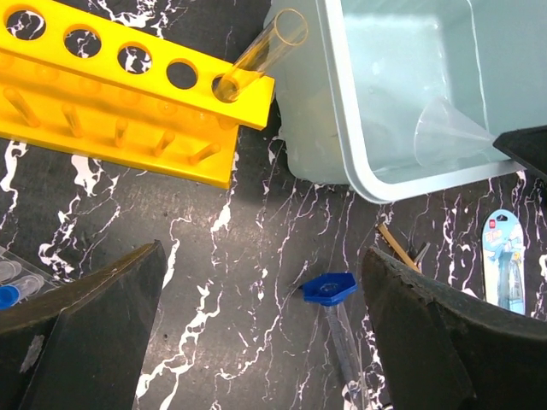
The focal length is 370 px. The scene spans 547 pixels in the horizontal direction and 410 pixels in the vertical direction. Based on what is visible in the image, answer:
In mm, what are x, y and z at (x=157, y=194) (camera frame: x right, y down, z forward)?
(-104, -10, 329)

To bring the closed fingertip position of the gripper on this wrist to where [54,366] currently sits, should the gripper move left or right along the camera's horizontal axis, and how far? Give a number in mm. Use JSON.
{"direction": "left", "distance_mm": 39}

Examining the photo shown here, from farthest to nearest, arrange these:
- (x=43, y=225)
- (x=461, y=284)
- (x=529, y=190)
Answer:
(x=529, y=190) > (x=461, y=284) > (x=43, y=225)

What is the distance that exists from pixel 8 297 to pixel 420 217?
0.409 m

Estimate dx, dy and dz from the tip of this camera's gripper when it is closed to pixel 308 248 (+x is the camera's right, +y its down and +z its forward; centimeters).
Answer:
(4.1, 2.7, 23.6)

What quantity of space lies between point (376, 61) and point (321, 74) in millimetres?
197

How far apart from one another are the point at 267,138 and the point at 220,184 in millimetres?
70

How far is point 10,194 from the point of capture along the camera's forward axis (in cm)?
28.4

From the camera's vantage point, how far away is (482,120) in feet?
1.430

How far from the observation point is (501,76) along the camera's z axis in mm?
413

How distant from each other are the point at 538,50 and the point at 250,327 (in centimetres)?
40.2

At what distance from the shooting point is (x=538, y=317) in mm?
525

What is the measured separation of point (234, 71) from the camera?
258 millimetres

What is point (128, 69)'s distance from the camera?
0.325 metres

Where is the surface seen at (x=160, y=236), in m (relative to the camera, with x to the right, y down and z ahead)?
(-0.101, 0.028, 0.328)

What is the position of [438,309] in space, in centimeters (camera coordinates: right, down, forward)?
(3.8, 2.4, 8.5)

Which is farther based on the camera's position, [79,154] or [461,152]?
[461,152]

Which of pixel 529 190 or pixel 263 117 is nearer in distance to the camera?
pixel 263 117

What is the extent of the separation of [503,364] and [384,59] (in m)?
0.426

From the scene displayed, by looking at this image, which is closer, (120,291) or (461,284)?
(120,291)

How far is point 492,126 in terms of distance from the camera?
1.397 ft

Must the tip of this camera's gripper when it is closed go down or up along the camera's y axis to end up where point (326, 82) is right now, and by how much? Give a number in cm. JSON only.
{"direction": "up", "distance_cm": 10.3}

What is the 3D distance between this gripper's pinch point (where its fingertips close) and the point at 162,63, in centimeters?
16.6

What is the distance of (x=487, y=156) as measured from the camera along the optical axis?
0.309 meters

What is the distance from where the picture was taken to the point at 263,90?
273 millimetres

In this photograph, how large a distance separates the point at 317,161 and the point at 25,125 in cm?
23.0

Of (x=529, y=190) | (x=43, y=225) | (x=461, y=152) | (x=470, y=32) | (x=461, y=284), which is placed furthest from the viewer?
(x=529, y=190)
